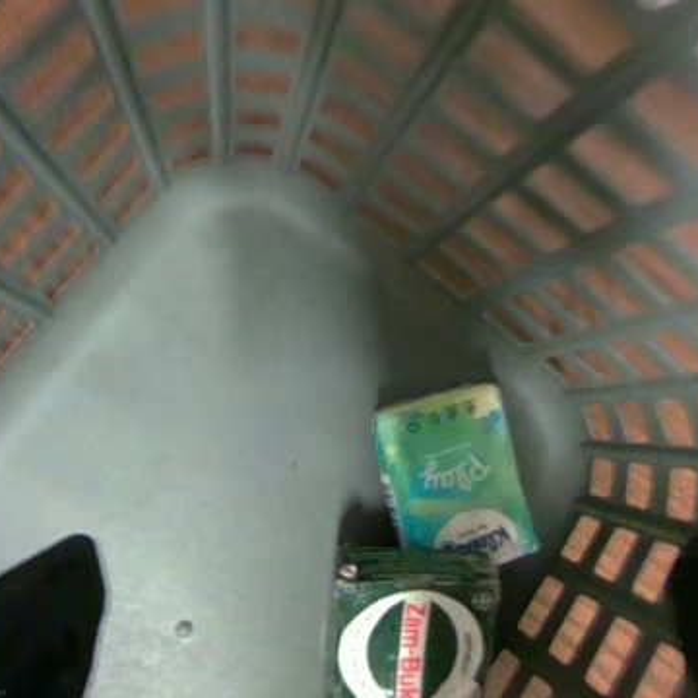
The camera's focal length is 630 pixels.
Query: From this photo, how wide is the teal packet at (444, 454)? Report lengths in centimeters. Round it. Number only.
Result: 5
Query: How far off is the teal packet at (444, 454) from whoever took this picture? Report lengths in centimeters. Round it. Number only.
Result: 26
